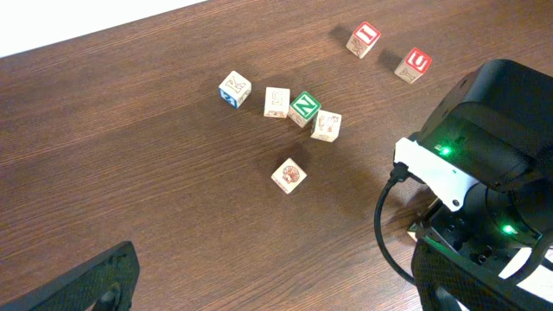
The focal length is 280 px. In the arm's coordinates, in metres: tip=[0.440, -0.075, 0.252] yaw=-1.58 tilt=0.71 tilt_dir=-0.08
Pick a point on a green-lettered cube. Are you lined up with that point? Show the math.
Green-lettered cube: at (306, 106)
Going straight down, the gripper lands at: (261, 235)
Gap right in the image ≈ 0.052 m
Gap up in the image ≈ 0.159 m
Image right, in the arm's axes = (cos(yaw), sin(yaw)) = (cos(-1.58), sin(-1.58)) = (-0.009, -1.000)
Image up, in the arm's axes = (-sin(yaw), cos(yaw)) = (1.000, -0.009)
Move = gap right · image right + gap up · image up = 0.052 · (-0.009, -1.000) + 0.159 · (1.000, -0.009) = (0.159, -0.053) m
New position = tip + move = (0.440, -0.075) + (0.159, -0.053) = (0.599, -0.128) m
Distance to move = √(0.159² + (-0.053)²) = 0.168 m
Lined up (within 0.02 m)? 0.168 ≥ 0.02, so no
